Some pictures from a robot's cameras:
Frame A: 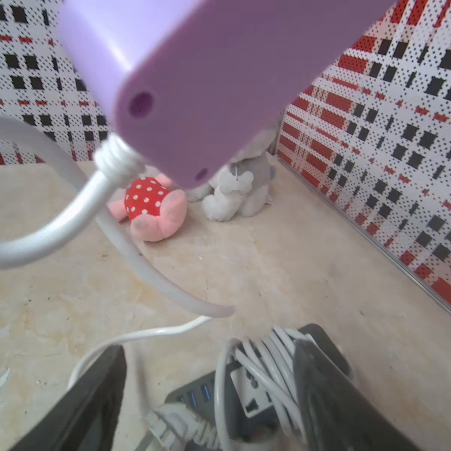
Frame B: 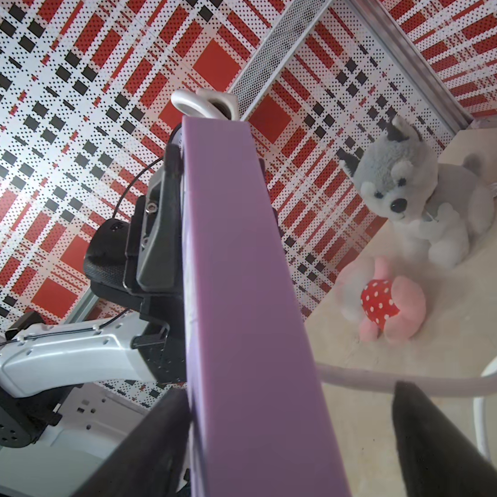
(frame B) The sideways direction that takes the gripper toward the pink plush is right.
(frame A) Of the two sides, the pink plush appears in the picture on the left.
